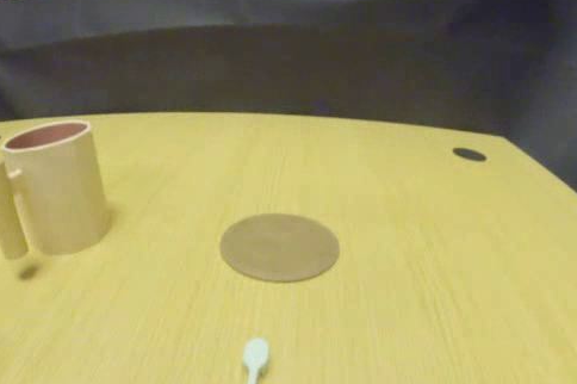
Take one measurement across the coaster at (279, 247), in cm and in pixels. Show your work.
True size ≈ 9.6 cm
Opposite edges: (219, 248), (339, 248)
Size in pixels = 339 − 219 = 120 px
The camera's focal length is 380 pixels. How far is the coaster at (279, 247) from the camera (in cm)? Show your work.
Depth = focal length × true size / size in pixels = 380 × 9.6 / 120 = 30.4 cm
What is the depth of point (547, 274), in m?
0.261
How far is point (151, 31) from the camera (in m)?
0.547
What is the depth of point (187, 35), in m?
0.552
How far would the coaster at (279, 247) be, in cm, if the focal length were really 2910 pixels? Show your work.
Depth = focal length × true size / size in pixels = 2910 × 9.6 / 120 = 232.8 cm
